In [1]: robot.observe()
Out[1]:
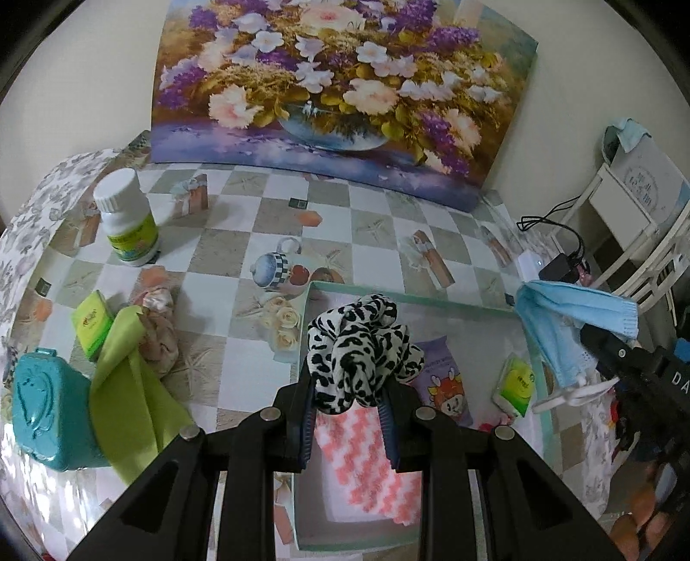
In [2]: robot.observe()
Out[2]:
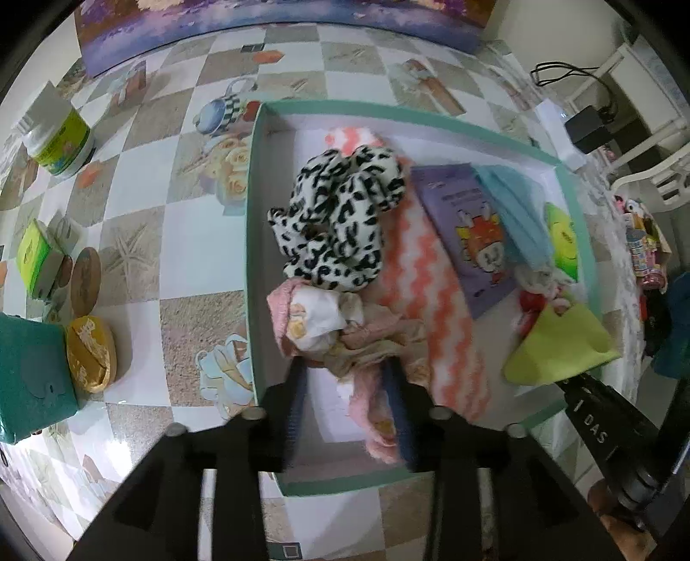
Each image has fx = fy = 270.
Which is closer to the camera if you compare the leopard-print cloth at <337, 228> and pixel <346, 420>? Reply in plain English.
Out of the leopard-print cloth at <337, 228> and pixel <346, 420>, closest to the camera is the leopard-print cloth at <337, 228>.

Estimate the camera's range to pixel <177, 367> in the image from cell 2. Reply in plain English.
Pixel <177, 367> in the image from cell 2 is at a depth of 0.135m.

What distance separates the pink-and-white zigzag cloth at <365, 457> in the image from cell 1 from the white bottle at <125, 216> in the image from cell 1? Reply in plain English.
Measured point to point, the pink-and-white zigzag cloth at <365, 457> in the image from cell 1 and the white bottle at <125, 216> in the image from cell 1 are 0.307m apart.

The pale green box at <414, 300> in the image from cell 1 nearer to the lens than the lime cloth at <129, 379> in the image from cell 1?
no

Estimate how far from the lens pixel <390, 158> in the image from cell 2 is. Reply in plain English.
Relative to the camera, pixel <390, 158> in the image from cell 2 sits at a depth of 0.119m.

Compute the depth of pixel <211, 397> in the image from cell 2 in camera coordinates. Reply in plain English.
The estimated depth of pixel <211, 397> in the image from cell 2 from the camera is 0.137m.

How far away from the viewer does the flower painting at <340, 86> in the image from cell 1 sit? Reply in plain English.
The flower painting at <340, 86> in the image from cell 1 has a depth from the camera of 0.295m.

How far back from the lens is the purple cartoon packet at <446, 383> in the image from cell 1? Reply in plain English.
The purple cartoon packet at <446, 383> in the image from cell 1 is at a depth of 0.226m.

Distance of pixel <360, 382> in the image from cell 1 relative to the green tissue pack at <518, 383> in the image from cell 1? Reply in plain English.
The estimated distance from pixel <360, 382> in the image from cell 1 to the green tissue pack at <518, 383> in the image from cell 1 is 0.258m.

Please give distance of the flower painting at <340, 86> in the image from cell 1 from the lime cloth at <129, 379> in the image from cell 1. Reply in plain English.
The lime cloth at <129, 379> in the image from cell 1 lies at a distance from the flower painting at <340, 86> in the image from cell 1 of about 0.428m.

